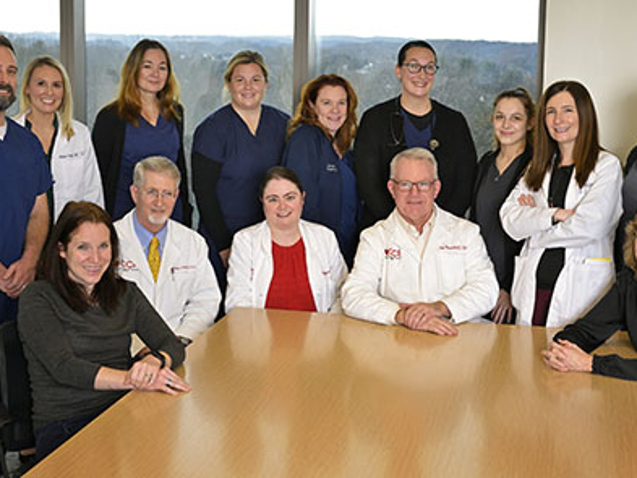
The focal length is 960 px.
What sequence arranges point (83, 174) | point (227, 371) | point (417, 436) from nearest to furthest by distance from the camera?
1. point (417, 436)
2. point (227, 371)
3. point (83, 174)

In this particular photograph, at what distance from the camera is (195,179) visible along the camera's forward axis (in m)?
4.53

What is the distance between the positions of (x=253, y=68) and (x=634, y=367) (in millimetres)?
2385

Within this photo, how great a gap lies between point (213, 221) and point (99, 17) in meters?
1.89

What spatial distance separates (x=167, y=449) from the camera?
85.0 inches

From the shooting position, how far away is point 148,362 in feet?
9.17

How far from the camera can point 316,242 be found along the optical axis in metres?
3.90

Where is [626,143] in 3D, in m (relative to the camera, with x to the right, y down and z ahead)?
(1.59, -0.49, 4.89)

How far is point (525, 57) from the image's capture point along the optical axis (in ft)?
17.1

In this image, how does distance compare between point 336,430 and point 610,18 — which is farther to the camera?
point 610,18

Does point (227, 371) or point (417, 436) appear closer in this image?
point (417, 436)

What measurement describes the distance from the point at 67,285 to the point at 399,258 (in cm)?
130

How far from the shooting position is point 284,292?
3844mm

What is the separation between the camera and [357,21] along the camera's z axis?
17.7ft

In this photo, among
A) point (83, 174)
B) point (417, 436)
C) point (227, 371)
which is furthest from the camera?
point (83, 174)

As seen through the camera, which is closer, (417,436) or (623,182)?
(417,436)

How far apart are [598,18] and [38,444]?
3444mm

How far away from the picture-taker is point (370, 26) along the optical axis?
5373 millimetres

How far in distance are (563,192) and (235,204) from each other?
1563 mm

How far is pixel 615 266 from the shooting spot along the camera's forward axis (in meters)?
3.89

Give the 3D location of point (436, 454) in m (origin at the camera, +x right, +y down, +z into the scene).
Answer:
(0.26, 0.48, 2.12)

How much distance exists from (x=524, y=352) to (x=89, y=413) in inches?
52.8

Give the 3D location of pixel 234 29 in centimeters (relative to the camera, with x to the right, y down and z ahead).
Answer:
(-48, -120, 555)
